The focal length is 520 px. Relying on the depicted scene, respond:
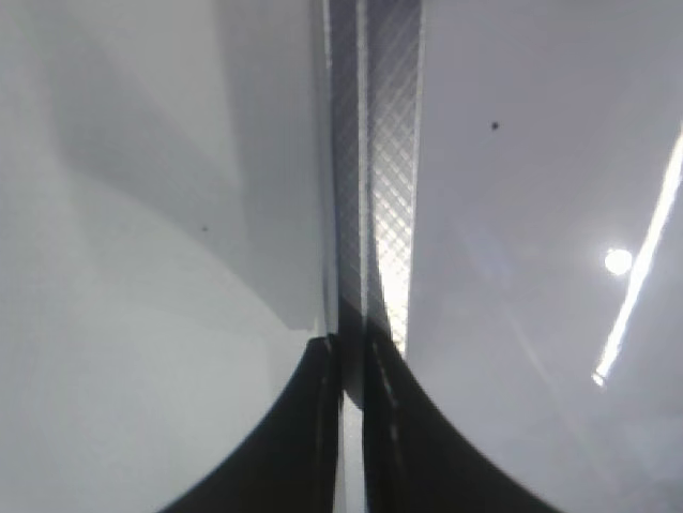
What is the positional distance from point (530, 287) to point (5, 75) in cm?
11.9

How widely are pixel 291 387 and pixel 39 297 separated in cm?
6.5

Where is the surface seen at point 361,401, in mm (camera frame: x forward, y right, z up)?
(110, 4, -30)

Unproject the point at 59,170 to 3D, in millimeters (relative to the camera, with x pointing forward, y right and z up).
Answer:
(103, -55, 17)

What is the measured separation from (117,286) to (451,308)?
78mm

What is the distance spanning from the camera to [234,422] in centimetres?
14.3

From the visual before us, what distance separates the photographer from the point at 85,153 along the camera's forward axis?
0.10 meters

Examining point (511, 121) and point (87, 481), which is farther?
point (87, 481)

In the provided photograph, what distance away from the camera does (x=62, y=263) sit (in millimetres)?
115

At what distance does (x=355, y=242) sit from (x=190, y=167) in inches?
1.44

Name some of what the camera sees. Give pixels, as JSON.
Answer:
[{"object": "grey rail", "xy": [373, 162]}]

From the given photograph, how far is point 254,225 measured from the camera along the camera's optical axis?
11.0 centimetres

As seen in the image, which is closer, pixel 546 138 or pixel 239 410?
pixel 546 138

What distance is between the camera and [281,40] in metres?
0.09

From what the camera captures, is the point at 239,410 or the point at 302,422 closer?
the point at 302,422

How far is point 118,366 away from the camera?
0.13 metres

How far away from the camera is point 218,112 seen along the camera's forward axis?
0.320 feet

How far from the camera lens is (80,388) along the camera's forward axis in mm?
136
